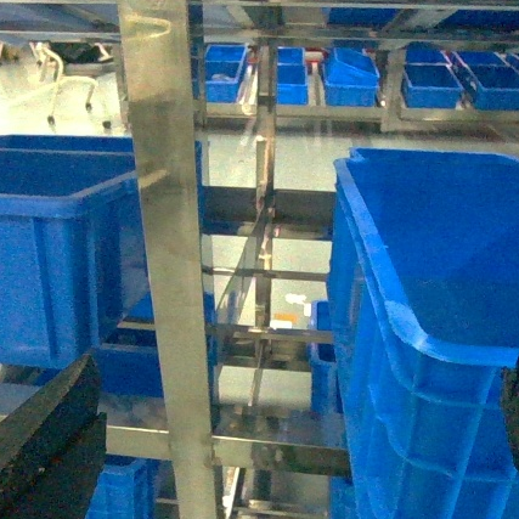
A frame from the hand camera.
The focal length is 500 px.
tool tip to the steel rack at (161, 264) ... 24.6 cm
